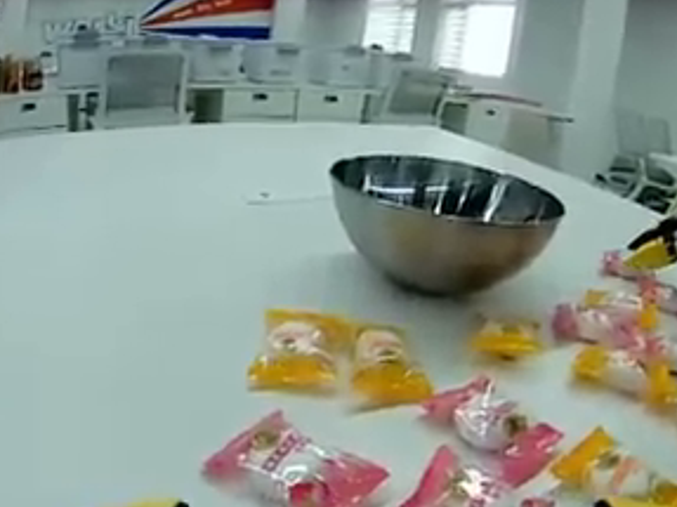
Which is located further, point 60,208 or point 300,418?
point 60,208

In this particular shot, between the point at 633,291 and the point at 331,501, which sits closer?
the point at 331,501

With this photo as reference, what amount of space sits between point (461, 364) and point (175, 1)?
7384 millimetres

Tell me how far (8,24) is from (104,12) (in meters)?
1.61

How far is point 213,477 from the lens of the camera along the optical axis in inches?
8.48

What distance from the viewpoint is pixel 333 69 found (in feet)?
8.70

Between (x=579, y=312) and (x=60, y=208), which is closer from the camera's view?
(x=579, y=312)

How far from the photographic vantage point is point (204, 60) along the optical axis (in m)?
2.27

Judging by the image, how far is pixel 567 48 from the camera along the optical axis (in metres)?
3.71

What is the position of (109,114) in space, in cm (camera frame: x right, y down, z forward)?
(-110.2, -66.1, 213.7)

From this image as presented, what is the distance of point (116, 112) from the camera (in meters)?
2.14

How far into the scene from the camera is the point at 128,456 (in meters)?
0.22

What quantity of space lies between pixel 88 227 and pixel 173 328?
23.5cm

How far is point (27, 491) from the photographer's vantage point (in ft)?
0.60

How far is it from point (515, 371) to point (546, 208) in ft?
0.54

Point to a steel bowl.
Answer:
(444, 215)

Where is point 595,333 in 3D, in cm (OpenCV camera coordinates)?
(20.0, 6.2, 35.0)

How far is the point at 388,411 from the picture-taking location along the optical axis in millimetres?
272
